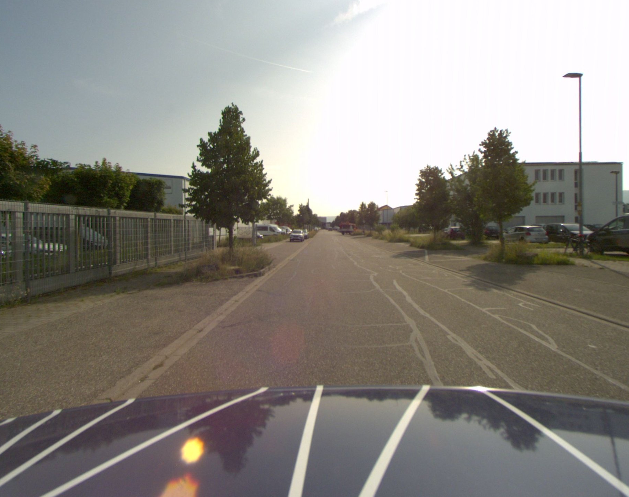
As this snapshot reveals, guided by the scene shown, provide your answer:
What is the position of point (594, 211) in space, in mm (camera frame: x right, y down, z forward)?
(36755, -4853, 40150)

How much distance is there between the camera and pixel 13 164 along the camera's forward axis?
7.54 m

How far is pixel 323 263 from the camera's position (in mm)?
15167

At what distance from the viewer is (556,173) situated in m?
40.2

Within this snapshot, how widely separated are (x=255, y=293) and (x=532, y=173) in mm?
45146

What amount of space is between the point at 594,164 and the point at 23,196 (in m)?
55.0

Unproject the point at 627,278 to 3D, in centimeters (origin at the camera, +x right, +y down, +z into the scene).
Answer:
(897, 85, 888)

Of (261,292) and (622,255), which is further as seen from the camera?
(622,255)

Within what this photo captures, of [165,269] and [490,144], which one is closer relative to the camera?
[165,269]

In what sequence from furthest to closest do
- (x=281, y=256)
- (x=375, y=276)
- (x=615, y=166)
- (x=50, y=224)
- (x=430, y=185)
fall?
1. (x=615, y=166)
2. (x=430, y=185)
3. (x=281, y=256)
4. (x=375, y=276)
5. (x=50, y=224)

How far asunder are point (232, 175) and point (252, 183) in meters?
0.79

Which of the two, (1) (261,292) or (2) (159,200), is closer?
(1) (261,292)

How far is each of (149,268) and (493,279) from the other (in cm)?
1172

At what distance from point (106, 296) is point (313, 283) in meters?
5.35

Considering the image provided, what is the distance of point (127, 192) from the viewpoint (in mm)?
11559

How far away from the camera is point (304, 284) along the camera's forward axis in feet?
31.1

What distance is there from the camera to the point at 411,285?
8.87m

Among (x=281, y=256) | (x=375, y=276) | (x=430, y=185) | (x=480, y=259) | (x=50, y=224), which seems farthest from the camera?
(x=430, y=185)

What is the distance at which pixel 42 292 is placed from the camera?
726 cm

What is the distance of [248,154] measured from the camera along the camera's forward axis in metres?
11.1

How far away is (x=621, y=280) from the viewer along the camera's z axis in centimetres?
859

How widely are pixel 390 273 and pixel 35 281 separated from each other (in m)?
9.79

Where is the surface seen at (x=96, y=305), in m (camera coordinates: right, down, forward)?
(-4.66, 1.21, 6.93)
